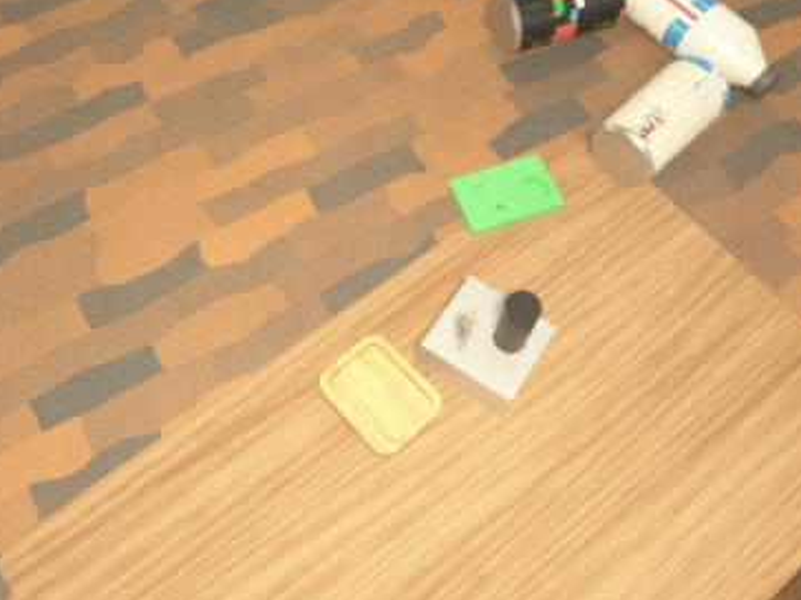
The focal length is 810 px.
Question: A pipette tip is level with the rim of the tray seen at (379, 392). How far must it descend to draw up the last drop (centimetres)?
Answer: about 1.0 cm

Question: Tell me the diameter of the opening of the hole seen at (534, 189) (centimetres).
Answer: about 2.7 cm

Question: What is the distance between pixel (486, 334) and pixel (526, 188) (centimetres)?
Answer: about 17.1 cm

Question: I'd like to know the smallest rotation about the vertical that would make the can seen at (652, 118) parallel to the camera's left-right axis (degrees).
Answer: about 45 degrees

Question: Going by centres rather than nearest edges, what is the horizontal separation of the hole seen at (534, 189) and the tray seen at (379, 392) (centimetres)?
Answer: about 23.8 cm

